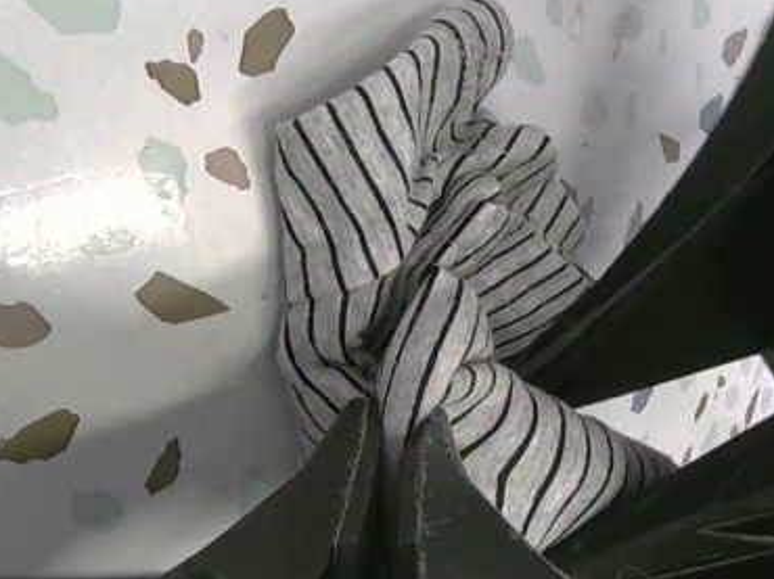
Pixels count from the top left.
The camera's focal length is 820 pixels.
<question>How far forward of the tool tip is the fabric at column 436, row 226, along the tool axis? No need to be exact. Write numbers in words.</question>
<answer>four centimetres</answer>
